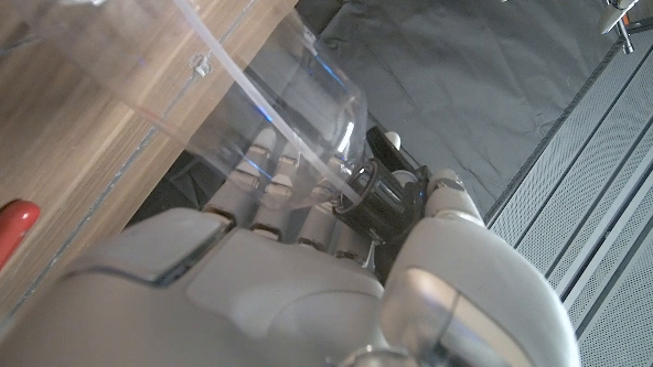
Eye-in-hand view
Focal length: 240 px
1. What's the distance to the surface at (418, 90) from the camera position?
Its depth is about 656mm.
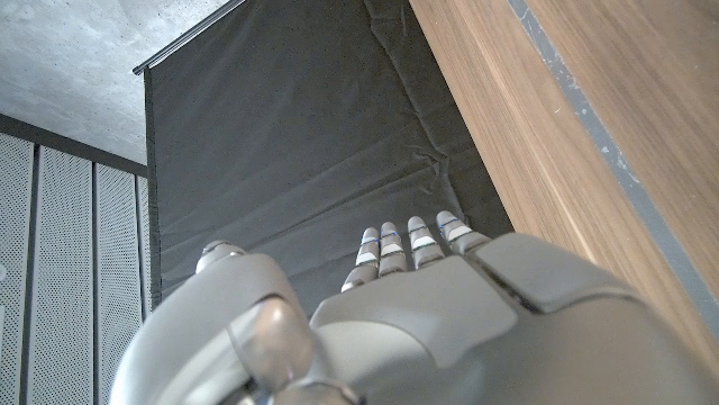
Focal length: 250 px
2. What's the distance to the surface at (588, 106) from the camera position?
Its depth is about 227mm.
